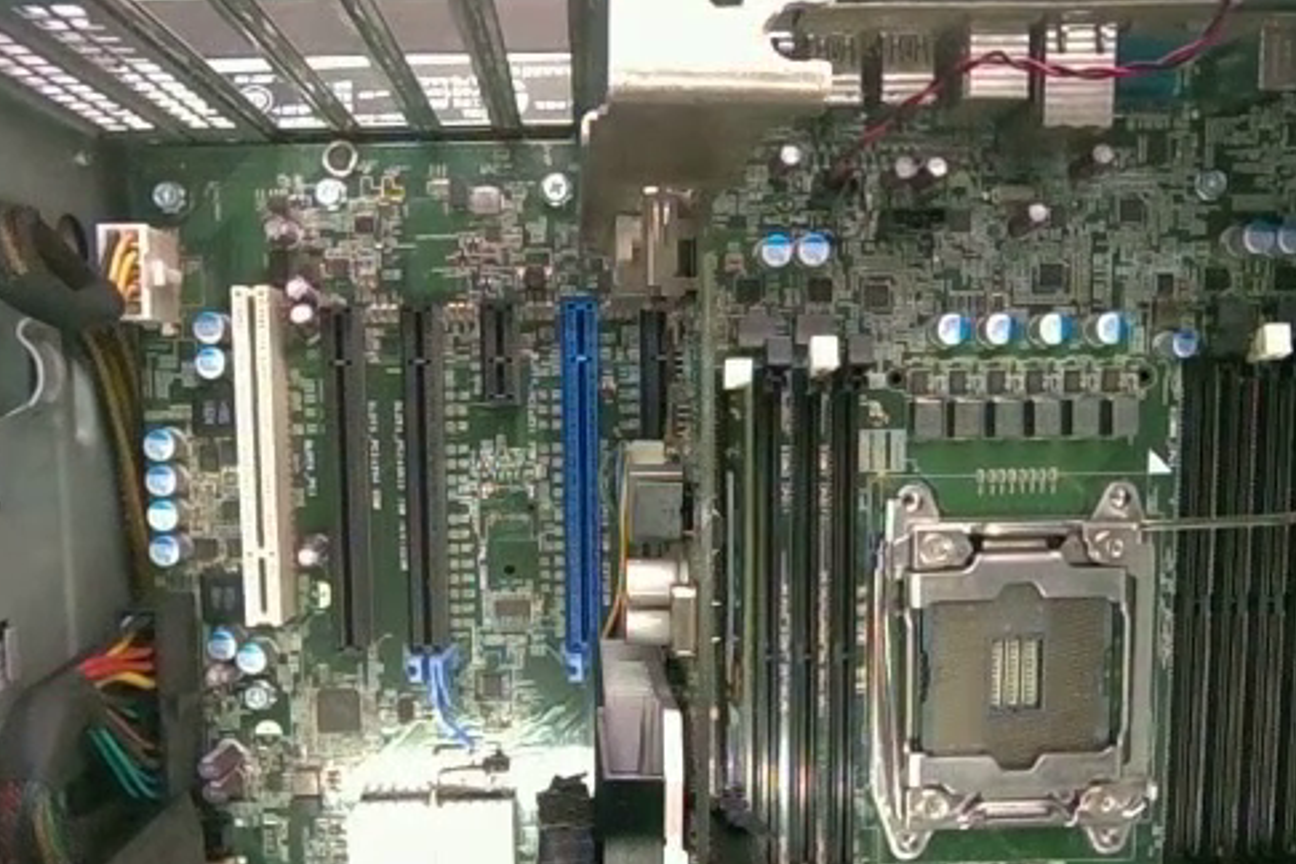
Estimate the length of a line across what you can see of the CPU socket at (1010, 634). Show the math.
True span ~ 8.4 cm
Edges: (1009, 520), (1013, 826)
Span in the image = sqrt((1013 - 1009)**2 + (826 - 520)**2) = 306 px
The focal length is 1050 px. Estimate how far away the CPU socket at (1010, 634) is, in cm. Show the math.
Depth = focal length * true span / span in the image = 1050 * 8.4 / 306 = 28.8 cm
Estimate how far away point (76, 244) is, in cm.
25.5
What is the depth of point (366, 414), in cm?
27.4
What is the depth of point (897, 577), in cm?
27.8
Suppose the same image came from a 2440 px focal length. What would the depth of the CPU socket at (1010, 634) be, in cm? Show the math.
Depth = focal length * true span / span in the image = 2440 * 8.4 / 306 = 67.0 cm
